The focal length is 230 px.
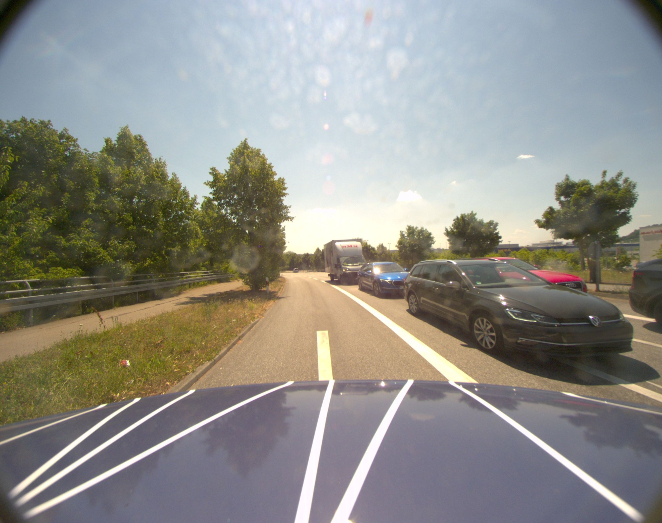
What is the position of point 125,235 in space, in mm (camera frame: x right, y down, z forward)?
(-8813, -1218, 9906)

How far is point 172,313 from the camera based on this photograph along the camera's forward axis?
7953 millimetres

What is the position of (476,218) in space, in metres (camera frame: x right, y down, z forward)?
(21.23, -6.70, 34.24)

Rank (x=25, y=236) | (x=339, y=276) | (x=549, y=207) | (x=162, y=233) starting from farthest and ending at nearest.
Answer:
(x=549, y=207) → (x=339, y=276) → (x=162, y=233) → (x=25, y=236)

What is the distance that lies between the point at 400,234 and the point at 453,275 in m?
42.7

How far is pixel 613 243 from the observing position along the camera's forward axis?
80.3 feet

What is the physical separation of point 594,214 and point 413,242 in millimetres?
24692

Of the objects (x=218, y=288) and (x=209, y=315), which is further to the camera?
(x=218, y=288)

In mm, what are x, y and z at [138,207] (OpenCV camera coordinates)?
(-8958, -2606, 10751)

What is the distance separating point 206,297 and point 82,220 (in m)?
5.61

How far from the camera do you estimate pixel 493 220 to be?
108 feet

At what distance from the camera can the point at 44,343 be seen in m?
5.00

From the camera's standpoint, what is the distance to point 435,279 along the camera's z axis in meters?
5.19

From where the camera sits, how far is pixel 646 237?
73554 millimetres

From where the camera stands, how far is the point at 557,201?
2018 cm

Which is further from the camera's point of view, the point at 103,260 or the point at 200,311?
the point at 103,260

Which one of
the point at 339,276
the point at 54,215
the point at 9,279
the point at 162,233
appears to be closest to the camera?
the point at 9,279

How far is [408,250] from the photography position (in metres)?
46.5

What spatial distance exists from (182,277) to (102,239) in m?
8.00

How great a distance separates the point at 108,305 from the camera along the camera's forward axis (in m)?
8.69

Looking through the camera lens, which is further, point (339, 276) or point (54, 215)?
point (339, 276)

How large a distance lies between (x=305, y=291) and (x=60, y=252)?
9976mm

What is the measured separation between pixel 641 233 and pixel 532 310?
120 metres
